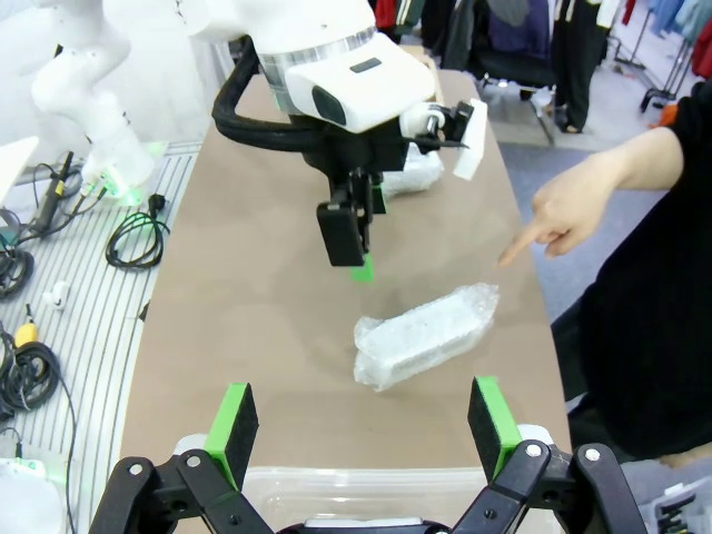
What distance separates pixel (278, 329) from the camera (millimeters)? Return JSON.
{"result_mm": 545}
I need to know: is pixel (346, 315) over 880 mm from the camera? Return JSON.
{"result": false}
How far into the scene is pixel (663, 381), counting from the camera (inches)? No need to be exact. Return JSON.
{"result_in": 17}
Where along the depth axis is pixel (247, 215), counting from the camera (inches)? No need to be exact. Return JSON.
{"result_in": 26}
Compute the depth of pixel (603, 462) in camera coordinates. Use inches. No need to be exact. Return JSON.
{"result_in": 3}
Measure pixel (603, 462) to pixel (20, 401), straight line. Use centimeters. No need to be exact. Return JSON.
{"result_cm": 90}
